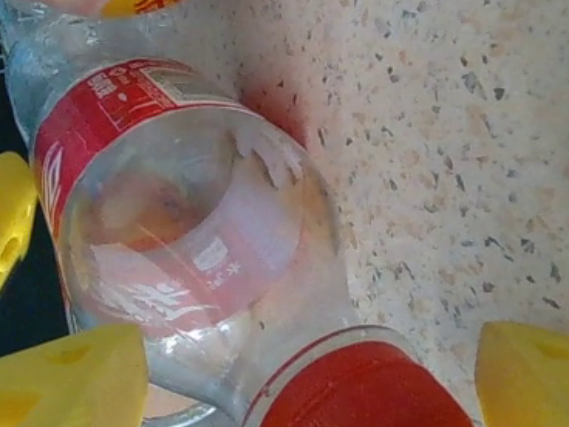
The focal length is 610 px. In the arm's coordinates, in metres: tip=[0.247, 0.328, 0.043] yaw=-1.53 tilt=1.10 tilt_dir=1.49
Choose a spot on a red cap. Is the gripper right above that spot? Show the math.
Red cap: at (364, 423)
Where the gripper would land: (314, 355)
Error right in the picture ≈ 0.014 m
Error up in the picture ≈ -0.001 m
Picture right, in the arm's axes = (cos(yaw), sin(yaw)) = (cos(-1.53), sin(-1.53)) = (0.041, -0.999)
Picture up, in the arm's axes = (-sin(yaw), cos(yaw)) = (0.999, 0.041)
Move = error right · picture right + error up · picture up = 0.014 · (0.041, -0.999) + (-0.001) · (0.999, 0.041) = (0.000, -0.014) m
Goal = tip + move = (0.247, 0.328) + (0.000, -0.014) = (0.247, 0.314) m
Distance to move = √(0.000² + (-0.014)²) = 0.014 m
Lined up (within 0.02 m)? 0.014 < 0.02, so yes
